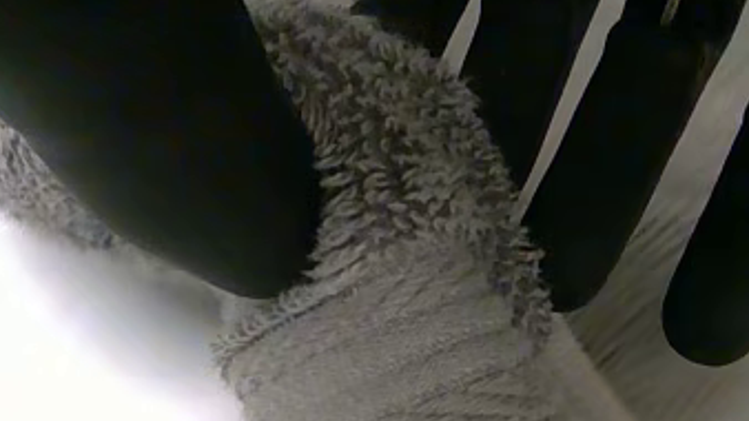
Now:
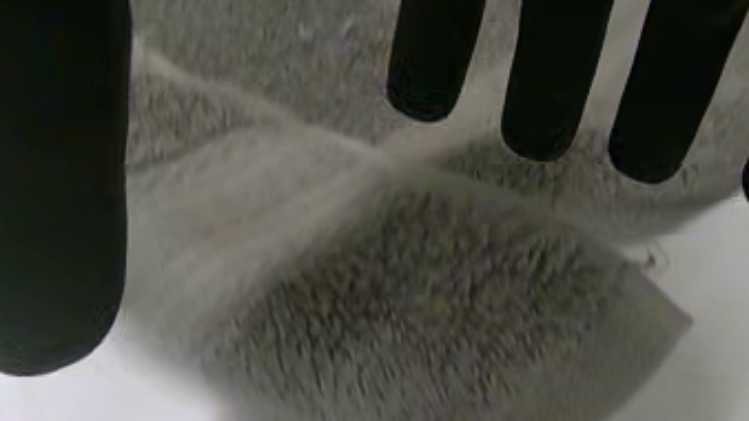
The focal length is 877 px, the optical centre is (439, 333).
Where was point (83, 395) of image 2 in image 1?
out of view
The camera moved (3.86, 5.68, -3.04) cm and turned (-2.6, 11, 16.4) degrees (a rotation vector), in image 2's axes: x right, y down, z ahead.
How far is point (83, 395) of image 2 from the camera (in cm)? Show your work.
In image 1: out of view, so can't triangulate
Depth ≈ 17.9 cm
